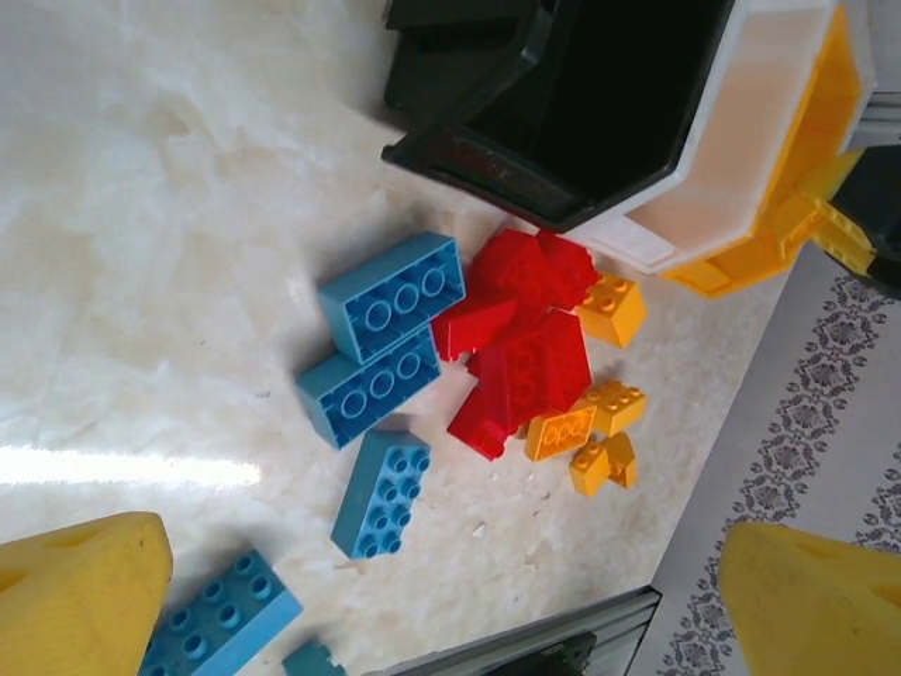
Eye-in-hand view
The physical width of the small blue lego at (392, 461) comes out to 4 centimeters.
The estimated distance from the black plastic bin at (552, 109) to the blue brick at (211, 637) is 29 centimeters.
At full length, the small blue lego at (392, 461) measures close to 7 centimeters.
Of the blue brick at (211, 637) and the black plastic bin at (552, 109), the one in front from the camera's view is the blue brick.
